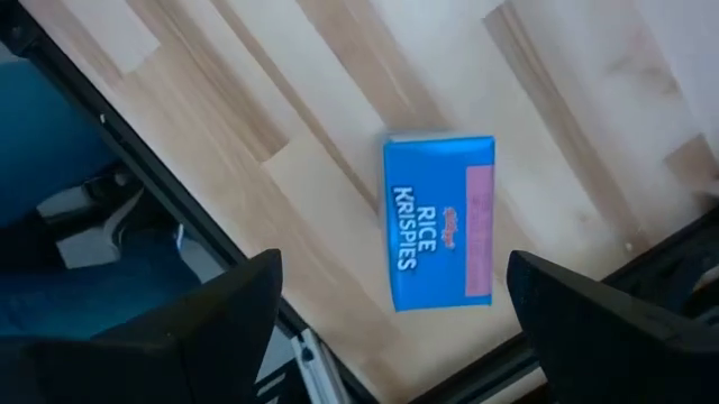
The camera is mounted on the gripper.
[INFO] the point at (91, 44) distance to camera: 23.9 centimeters
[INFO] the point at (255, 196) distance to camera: 26.4 centimeters
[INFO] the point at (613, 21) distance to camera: 23.7 centimeters
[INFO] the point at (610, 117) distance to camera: 25.1 centimeters
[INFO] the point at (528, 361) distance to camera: 27.8 centimeters
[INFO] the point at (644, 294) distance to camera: 25.3 centimeters
